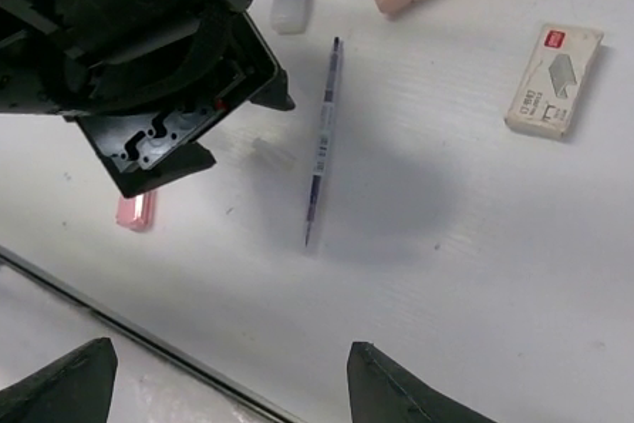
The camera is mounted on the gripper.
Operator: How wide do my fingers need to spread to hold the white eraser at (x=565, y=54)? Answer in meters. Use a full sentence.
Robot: The estimated width of the white eraser at (x=565, y=54) is 0.028 meters.
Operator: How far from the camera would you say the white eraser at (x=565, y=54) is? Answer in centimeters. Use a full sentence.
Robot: The range from the camera to the white eraser at (x=565, y=54) is 29.2 centimeters.
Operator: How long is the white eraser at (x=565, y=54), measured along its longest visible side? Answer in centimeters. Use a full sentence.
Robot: Judging from the image, the white eraser at (x=565, y=54) is about 5.7 centimeters long.
